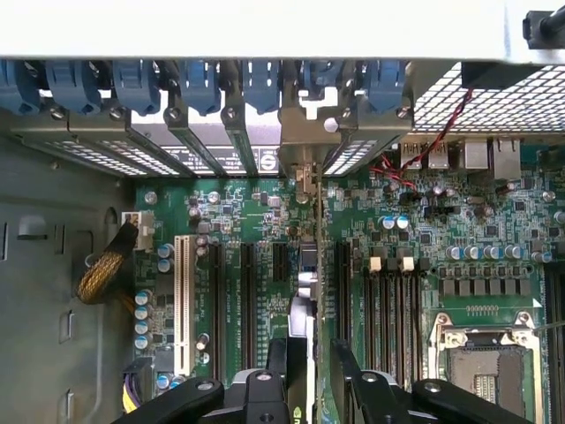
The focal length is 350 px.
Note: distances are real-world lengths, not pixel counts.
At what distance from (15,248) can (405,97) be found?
159 millimetres

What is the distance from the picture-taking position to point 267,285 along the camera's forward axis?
23.0 centimetres

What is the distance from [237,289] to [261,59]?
0.557ft

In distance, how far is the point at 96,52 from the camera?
0.081 m

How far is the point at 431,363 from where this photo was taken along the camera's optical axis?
0.227 m

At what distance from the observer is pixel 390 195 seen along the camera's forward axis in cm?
23.4

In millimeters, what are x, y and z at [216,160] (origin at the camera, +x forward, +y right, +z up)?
(186, -35, 30)

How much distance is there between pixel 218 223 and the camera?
231mm

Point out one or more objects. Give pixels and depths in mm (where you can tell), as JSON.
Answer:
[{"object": "yellow braided cable", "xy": [105, 273]}, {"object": "clips", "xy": [198, 84], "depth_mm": 109}, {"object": "brackets", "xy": [96, 158], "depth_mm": 167}, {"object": "green motherboard", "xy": [239, 211], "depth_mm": 232}]

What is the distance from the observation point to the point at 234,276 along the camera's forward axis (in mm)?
229

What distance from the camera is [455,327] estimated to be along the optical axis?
0.754ft

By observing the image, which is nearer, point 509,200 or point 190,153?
point 190,153

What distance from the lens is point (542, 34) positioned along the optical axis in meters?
0.085

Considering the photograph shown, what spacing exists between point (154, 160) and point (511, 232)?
0.764ft

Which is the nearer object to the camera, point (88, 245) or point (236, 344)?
point (88, 245)

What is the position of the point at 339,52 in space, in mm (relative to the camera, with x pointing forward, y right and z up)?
(82, 14, 39)

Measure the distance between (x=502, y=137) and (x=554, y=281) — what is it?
0.355 feet

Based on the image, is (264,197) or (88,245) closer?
(88,245)
